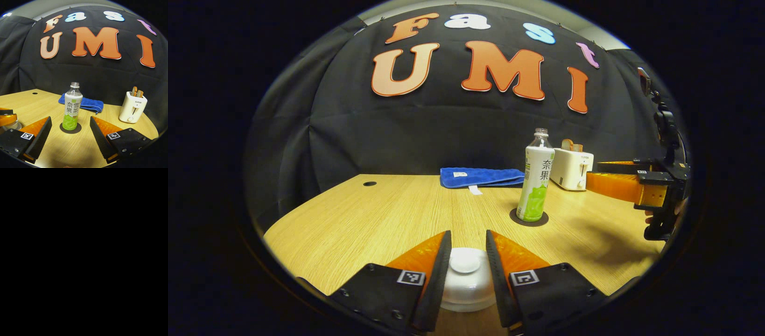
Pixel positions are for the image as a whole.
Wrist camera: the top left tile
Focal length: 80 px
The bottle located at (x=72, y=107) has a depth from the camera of 21.8 cm.
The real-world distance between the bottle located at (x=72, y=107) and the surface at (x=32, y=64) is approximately 74.2 cm.
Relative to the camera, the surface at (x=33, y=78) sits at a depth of 67.7 cm.
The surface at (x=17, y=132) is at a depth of 4.6 cm.
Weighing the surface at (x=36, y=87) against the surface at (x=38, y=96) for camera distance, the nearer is the surface at (x=38, y=96).
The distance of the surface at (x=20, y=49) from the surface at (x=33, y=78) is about 56.4 cm.
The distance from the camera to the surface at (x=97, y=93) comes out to 53.0 cm.
